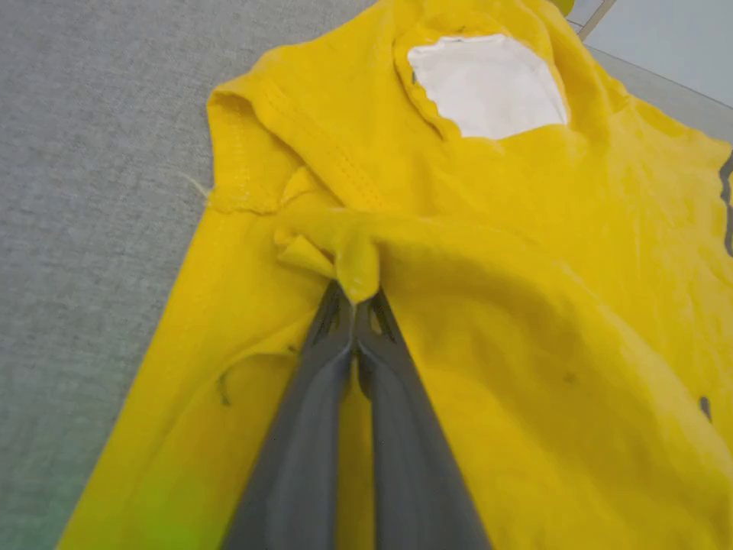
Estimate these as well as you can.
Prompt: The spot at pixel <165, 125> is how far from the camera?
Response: ~10.4cm

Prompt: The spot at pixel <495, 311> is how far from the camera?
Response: ~9.8cm

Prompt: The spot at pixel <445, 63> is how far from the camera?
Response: ~14.6cm

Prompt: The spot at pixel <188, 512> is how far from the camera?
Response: ~7.3cm

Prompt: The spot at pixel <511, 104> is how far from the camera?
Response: ~14.6cm

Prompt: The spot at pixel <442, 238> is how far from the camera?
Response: ~9.2cm

